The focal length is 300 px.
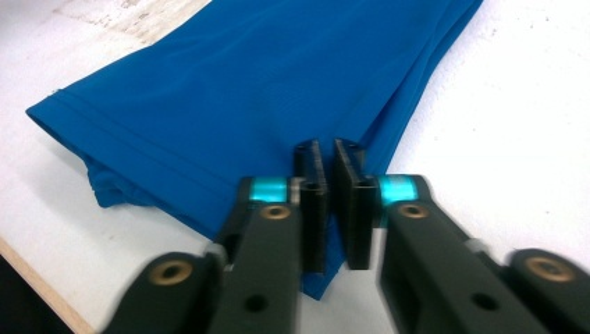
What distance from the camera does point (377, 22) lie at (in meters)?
0.178

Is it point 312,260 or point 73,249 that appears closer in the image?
point 312,260

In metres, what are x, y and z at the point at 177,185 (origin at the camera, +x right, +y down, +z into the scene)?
(-0.051, 0.008, 0.132)

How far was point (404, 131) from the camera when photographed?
135 millimetres

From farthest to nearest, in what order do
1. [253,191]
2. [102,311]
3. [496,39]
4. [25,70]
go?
[25,70] → [496,39] → [102,311] → [253,191]

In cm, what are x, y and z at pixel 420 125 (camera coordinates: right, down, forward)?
(5.9, -1.9, 14.1)

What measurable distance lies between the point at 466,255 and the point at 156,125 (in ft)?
0.501

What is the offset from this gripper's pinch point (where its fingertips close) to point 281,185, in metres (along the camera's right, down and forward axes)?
(-0.012, -0.001, -0.027)

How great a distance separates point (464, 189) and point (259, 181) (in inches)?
3.39

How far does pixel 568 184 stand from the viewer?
0.383 feet

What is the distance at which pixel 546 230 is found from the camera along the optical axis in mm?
109

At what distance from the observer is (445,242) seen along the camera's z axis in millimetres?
61

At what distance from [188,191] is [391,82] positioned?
4.27 inches

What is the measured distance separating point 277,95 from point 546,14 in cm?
15.9

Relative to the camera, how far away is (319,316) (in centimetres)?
10.7

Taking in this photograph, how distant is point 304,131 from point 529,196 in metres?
0.095

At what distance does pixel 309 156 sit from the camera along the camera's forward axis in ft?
0.328

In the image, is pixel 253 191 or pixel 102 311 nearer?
pixel 253 191

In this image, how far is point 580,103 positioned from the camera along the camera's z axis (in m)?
0.136

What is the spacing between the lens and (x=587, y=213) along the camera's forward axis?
0.110 meters

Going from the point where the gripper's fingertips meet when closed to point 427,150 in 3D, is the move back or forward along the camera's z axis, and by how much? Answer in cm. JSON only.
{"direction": "forward", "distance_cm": 2.2}

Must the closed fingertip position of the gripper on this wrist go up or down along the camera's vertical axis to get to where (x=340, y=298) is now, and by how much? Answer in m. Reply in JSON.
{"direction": "down", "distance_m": 0.040}

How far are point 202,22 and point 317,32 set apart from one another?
8.5 centimetres

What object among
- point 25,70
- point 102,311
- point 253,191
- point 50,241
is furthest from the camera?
point 25,70

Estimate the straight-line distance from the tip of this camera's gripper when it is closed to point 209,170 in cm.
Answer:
5.4

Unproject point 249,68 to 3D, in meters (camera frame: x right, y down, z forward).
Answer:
(-0.026, -0.057, 0.176)
